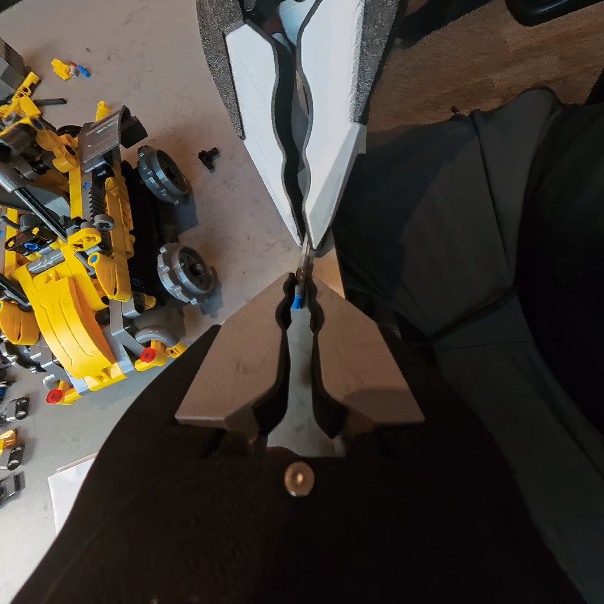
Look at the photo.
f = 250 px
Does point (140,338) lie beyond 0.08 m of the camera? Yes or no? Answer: yes
